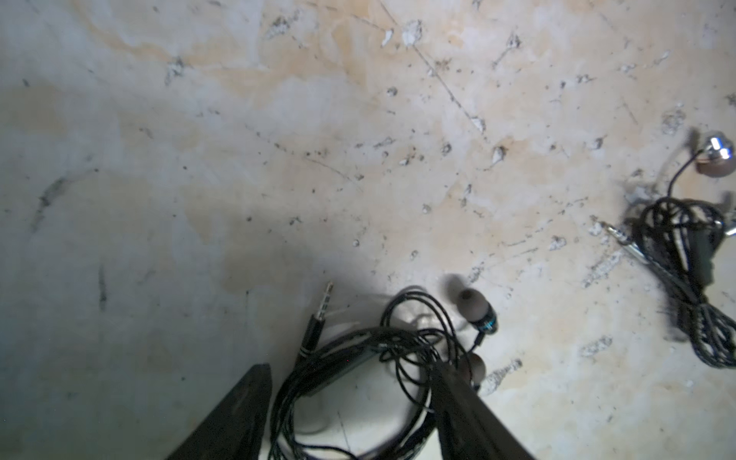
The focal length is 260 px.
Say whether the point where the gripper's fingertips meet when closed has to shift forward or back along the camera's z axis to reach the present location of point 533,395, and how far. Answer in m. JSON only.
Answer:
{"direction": "forward", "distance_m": 0.032}

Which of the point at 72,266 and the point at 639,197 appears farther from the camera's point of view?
the point at 639,197

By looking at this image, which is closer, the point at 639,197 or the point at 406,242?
the point at 406,242

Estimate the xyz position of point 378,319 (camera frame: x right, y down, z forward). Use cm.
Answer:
(0.9, 3.4, 10.8)

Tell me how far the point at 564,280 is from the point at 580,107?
77 millimetres

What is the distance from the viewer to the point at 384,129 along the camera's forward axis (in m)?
0.102

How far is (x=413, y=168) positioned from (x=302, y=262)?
2.24 inches

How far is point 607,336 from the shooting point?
0.443 feet

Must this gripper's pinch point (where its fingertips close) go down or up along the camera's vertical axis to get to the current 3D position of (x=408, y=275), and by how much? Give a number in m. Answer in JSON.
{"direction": "up", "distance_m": 0.033}

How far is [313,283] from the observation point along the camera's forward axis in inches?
3.97

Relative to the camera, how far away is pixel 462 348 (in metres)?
0.112

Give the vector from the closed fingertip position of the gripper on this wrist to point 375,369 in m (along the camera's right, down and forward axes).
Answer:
(0.008, 0.005, 0.014)

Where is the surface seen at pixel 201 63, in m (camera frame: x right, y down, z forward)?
(-0.053, -0.054, 0.088)

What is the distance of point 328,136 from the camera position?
9.8cm

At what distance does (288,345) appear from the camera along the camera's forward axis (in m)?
0.101

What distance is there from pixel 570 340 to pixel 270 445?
0.148 metres

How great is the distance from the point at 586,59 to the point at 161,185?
18.7cm

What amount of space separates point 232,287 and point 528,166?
0.135 meters

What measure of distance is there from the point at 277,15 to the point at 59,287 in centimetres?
11.3

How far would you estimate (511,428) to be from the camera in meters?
0.126

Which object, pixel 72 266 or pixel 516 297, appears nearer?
pixel 72 266

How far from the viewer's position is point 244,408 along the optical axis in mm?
76

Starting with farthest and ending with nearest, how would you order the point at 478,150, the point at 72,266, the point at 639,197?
the point at 639,197, the point at 478,150, the point at 72,266

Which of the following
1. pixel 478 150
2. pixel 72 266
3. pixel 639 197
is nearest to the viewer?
pixel 72 266

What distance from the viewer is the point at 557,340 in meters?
0.128

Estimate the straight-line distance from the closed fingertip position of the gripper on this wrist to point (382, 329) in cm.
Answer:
2.0

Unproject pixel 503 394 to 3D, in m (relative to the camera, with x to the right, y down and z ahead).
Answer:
(0.072, 0.074, 0.124)
